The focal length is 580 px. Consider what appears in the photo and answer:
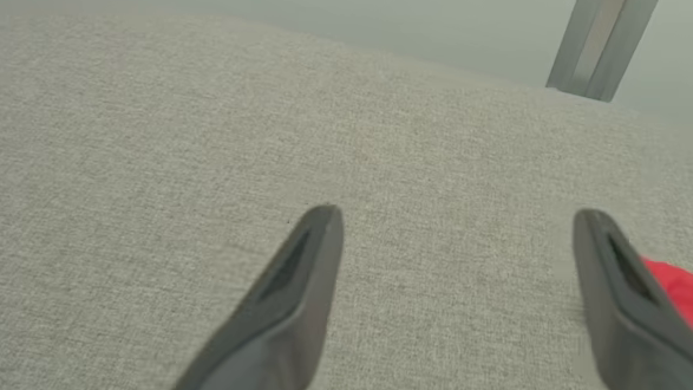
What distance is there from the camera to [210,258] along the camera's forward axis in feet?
0.858

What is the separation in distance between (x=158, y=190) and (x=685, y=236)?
284 millimetres

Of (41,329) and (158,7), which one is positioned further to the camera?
(158,7)

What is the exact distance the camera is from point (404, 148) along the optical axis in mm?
342

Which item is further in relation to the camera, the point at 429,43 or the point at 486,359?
the point at 429,43

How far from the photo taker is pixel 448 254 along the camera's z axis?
27.5 cm

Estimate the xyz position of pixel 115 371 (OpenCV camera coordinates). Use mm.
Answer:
(-81, 63, 220)

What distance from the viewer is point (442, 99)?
40.5 centimetres

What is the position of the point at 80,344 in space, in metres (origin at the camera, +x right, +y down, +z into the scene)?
(-0.095, 0.054, 0.226)

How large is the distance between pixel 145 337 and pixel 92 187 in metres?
0.094

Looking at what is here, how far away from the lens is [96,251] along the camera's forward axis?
0.851ft

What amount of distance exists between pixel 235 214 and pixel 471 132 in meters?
0.166

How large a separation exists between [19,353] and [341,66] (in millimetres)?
280

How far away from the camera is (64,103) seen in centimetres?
34.4

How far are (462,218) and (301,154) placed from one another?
0.096 m

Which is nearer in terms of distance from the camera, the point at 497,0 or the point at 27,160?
the point at 27,160

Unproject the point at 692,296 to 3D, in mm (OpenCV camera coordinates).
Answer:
(172, 50, 260)

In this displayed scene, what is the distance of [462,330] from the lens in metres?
0.242

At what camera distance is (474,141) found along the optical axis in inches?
14.17

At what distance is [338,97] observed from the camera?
1.258 ft

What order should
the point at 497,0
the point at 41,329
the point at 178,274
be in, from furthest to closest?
the point at 497,0, the point at 178,274, the point at 41,329

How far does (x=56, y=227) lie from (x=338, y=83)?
20.2cm

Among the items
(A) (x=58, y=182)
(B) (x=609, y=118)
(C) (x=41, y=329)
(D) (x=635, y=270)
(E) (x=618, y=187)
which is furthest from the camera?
(B) (x=609, y=118)
